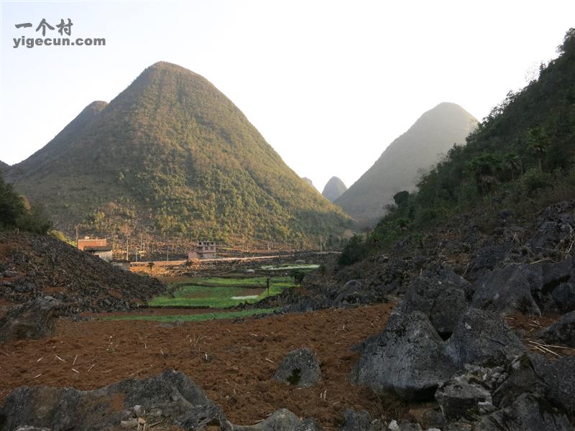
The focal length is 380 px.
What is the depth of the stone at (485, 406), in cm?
362.5
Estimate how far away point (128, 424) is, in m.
3.848
